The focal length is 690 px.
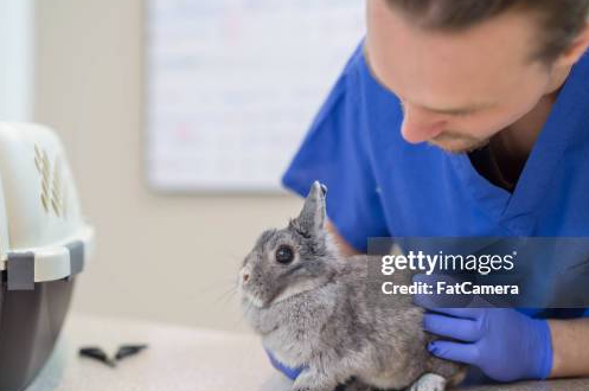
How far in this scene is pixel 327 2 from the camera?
7.05ft

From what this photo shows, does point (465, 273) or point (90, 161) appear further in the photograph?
point (90, 161)

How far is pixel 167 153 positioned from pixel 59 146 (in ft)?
3.76

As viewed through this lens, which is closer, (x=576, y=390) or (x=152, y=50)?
(x=576, y=390)

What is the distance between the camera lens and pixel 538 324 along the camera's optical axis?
3.32 feet

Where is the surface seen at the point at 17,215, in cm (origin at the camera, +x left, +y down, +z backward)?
(37, 3, -92)

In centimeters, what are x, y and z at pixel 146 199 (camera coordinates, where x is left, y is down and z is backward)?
(51, 1, -239)

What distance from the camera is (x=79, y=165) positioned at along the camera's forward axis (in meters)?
2.48

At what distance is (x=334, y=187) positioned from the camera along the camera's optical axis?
1262 mm

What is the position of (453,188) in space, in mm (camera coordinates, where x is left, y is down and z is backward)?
(-248, -10, -1072)

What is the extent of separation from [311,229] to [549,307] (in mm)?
443

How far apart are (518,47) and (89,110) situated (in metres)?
1.98

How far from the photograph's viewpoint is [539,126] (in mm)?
993

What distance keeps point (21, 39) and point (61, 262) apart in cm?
184

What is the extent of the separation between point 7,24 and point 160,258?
992mm

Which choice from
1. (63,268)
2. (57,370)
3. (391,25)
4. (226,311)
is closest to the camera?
(391,25)

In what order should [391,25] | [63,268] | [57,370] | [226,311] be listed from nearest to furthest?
[391,25]
[63,268]
[57,370]
[226,311]

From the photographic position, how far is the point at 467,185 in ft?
3.36

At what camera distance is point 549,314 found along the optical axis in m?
1.11

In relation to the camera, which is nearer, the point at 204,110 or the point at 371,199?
the point at 371,199

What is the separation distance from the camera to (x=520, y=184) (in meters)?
0.98

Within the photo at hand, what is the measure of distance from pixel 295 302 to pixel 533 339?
370mm

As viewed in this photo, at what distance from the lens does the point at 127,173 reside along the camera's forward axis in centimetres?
240
